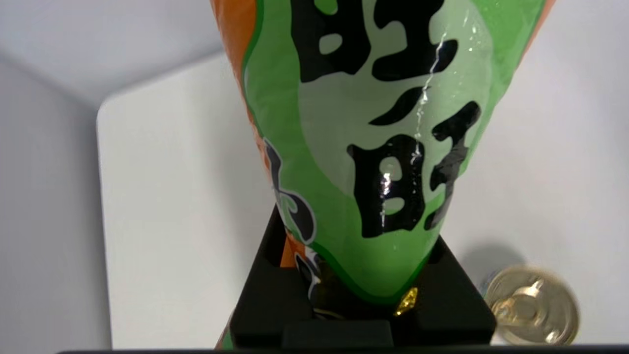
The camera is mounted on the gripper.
Give the depth of the spot at (261, 168) relative to the camera. Answer in a sentence.
Answer: The distance between the lens and the spot at (261, 168) is 0.35m.
Which is more close to camera, the spot at (177, 320) or the spot at (150, 69)? Answer in a sentence.
Answer: Between the spot at (177, 320) and the spot at (150, 69), the one more in the foreground is the spot at (177, 320).
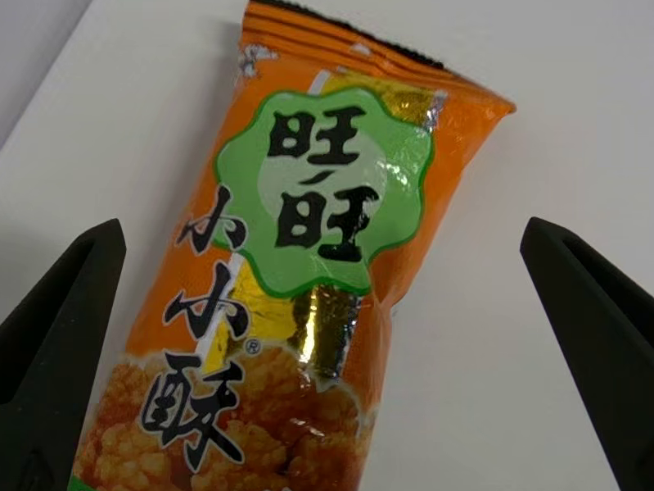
Give the depth of the spot at (539, 172) relative to the camera. Answer in a sentence.
Answer: The distance between the lens and the spot at (539, 172) is 0.21m.
Which is more close to camera, the spot at (63, 2) or the spot at (220, 238)? Answer in a sentence.
Answer: Between the spot at (63, 2) and the spot at (220, 238), the one more in the foreground is the spot at (220, 238).
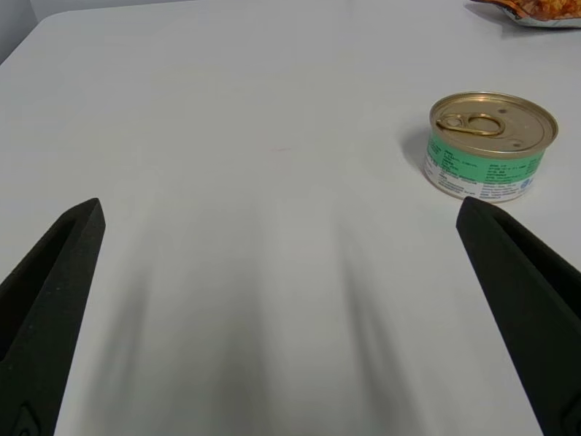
Give the depth of the spot at (389, 256) relative to the camera. Answer in a sentence.
Answer: The distance between the lens and the spot at (389, 256) is 0.24m.
Which is more close to camera, the spot at (573, 84) or the spot at (243, 314)? Answer in a sentence.
Answer: Between the spot at (573, 84) and the spot at (243, 314), the one more in the foreground is the spot at (243, 314).
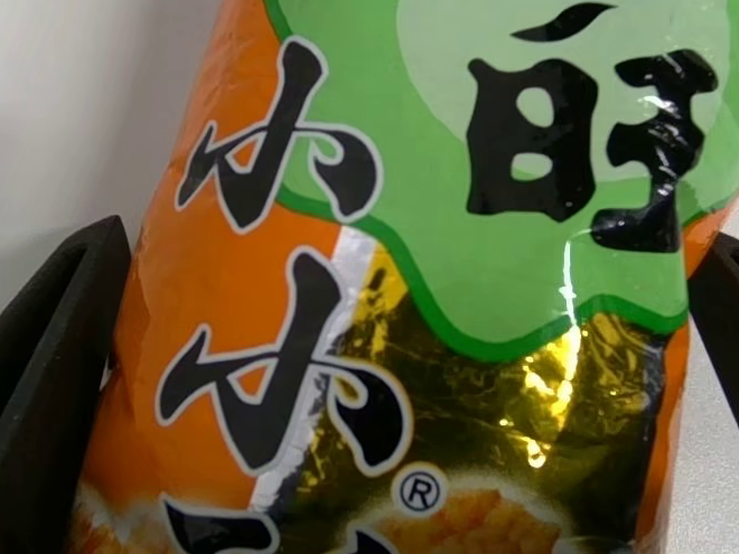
Give the depth of the spot at (710, 59) relative to the camera. Answer in a sentence.
Answer: The distance between the lens and the spot at (710, 59) is 0.08m.
Which is more close to camera, the spot at (587, 235) or the spot at (95, 188)? Answer in a sentence.
Answer: Between the spot at (587, 235) and the spot at (95, 188), the one more in the foreground is the spot at (587, 235).
